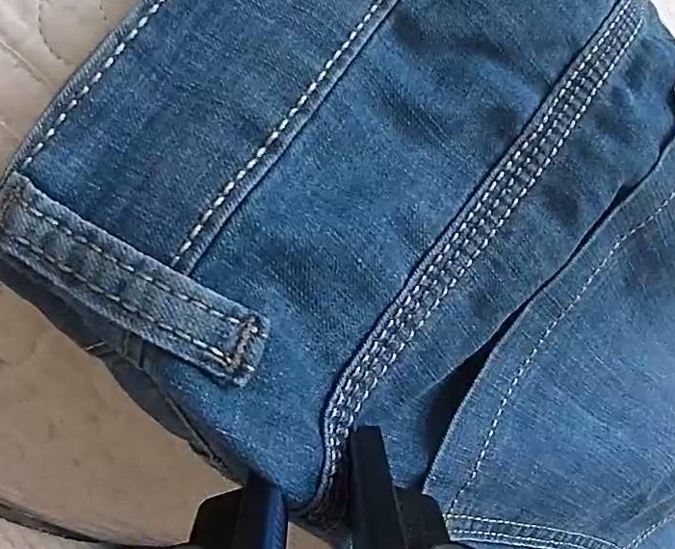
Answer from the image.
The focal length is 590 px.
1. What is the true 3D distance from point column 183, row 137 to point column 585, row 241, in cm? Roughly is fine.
Estimated: 12 cm.
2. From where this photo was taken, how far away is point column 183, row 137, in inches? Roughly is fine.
Point column 183, row 137 sits about 4 in away.
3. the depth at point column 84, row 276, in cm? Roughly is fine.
That's 11 cm.
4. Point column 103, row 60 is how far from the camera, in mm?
About 109 mm from the camera.
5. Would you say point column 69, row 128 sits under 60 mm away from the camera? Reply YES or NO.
NO
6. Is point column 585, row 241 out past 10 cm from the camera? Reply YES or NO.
YES
